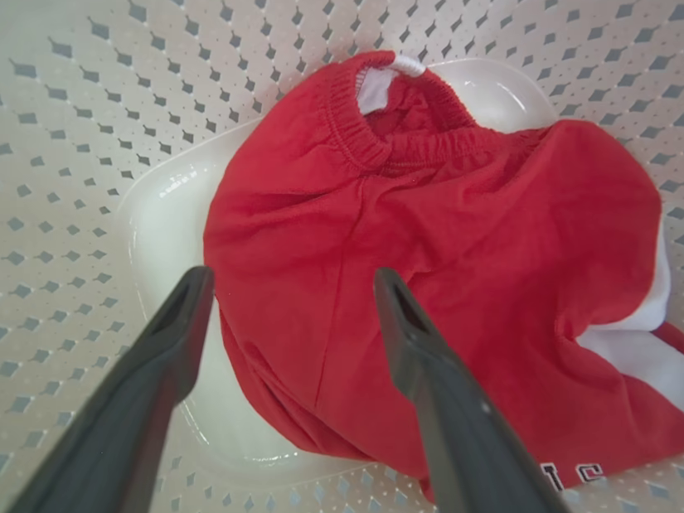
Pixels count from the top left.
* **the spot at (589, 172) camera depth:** 200 millimetres
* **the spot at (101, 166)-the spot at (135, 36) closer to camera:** The spot at (135, 36)
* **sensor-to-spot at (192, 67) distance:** 153 millimetres
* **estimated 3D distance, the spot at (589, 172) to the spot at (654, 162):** 27 millimetres
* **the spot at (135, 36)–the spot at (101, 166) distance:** 66 millimetres
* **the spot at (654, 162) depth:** 196 millimetres
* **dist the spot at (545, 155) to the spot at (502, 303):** 72 millimetres
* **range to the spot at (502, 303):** 196 millimetres
